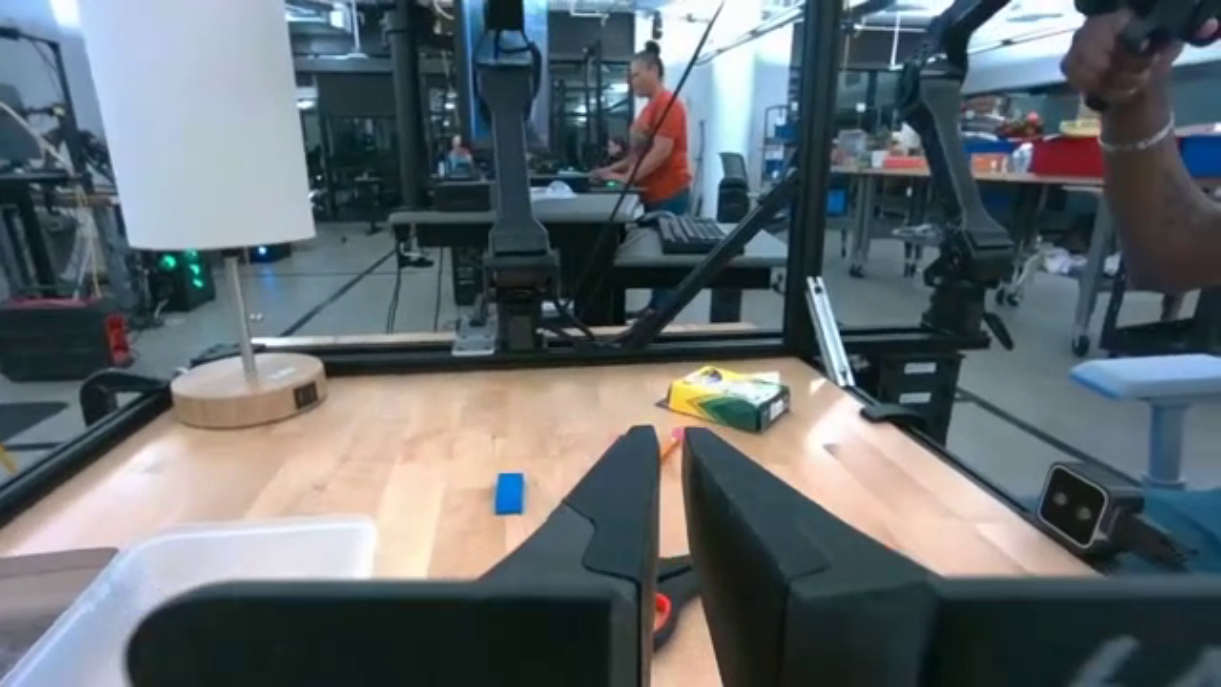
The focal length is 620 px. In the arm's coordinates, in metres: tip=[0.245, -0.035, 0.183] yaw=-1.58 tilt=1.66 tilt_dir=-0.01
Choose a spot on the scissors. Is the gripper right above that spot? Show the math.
Scissors: pixel (676, 573)
Going straight down, the gripper lands: below the image
Offset right in the image ≈ 0.024 m
Offset up in the image ≈ 0.224 m
Image right, in the arm's axes = (cos(yaw), sin(yaw)) = (cos(-1.58), sin(-1.58)) = (-0.009, -1.000)
Image up, in the arm's axes = (-sin(yaw), cos(yaw)) = (1.000, -0.009)
Move = offset right × image right + offset up × image up = 0.024 × (-0.009, -1.000) + 0.224 × (1.000, -0.009) = (0.224, -0.026) m
Target = tip + move = (0.245, -0.035) + (0.224, -0.026) = (0.469, -0.061) m
Distance to move = √(0.224² + (-0.026)²) = 0.226 m
Lined up (within 0.02 m)? 0.226 ≥ 0.02, so no
